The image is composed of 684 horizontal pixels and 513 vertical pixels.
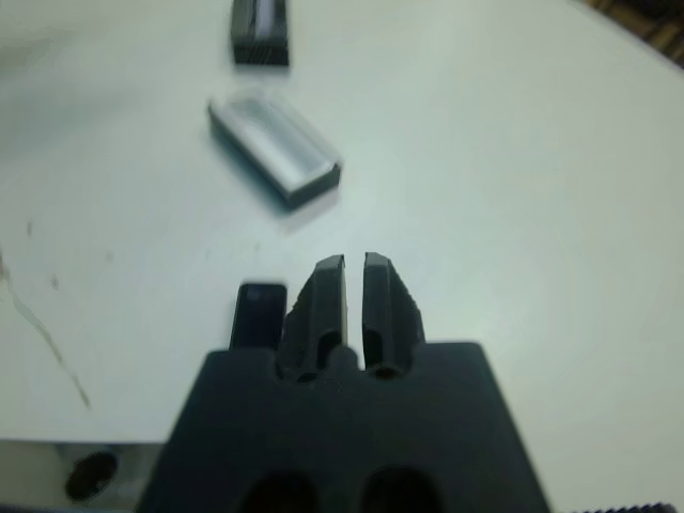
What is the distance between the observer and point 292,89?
29.0 centimetres

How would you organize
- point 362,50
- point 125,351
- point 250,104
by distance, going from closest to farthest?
point 125,351
point 250,104
point 362,50

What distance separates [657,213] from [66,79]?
1.716 ft

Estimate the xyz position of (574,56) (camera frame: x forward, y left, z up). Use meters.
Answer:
(0.376, -0.268, 0.264)

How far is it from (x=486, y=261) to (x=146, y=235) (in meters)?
0.23

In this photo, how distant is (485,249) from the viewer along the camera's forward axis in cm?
23.4

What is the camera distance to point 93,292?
18.5cm

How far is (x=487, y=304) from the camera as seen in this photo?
214 mm

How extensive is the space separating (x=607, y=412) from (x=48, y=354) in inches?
12.68

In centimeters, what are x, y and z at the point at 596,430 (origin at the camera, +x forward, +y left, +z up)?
(18.5, -14.4, -9.2)

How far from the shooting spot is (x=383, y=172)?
0.844 feet

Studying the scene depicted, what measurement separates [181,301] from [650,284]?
33.3 cm

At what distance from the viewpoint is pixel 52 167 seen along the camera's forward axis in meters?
0.22

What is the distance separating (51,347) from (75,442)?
5.4cm

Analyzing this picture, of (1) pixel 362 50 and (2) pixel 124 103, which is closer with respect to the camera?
(2) pixel 124 103

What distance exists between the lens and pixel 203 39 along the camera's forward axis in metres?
0.30

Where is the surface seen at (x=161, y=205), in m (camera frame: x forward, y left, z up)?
(0.217, 0.131, 0.047)

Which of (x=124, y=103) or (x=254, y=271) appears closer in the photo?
(x=254, y=271)

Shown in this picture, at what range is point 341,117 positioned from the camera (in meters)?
0.28

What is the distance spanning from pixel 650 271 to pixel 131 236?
37.7 centimetres

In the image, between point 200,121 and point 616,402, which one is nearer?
point 616,402

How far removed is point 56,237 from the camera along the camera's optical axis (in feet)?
0.65

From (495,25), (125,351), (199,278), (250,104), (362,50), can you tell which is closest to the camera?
(125,351)
